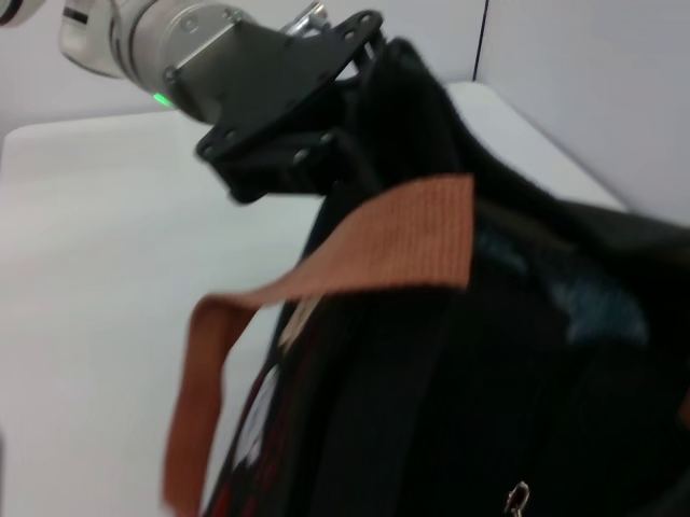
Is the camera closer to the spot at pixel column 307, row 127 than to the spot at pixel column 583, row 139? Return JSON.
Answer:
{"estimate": true}
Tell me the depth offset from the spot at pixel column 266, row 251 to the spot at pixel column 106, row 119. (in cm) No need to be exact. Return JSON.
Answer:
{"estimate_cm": 17}
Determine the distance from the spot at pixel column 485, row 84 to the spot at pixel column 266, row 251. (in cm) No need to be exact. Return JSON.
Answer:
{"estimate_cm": 46}
